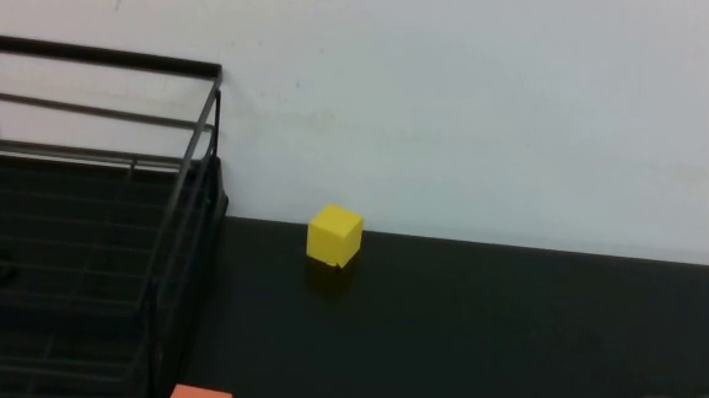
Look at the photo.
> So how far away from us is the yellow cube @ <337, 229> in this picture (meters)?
0.640
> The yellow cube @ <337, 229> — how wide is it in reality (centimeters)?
4.9
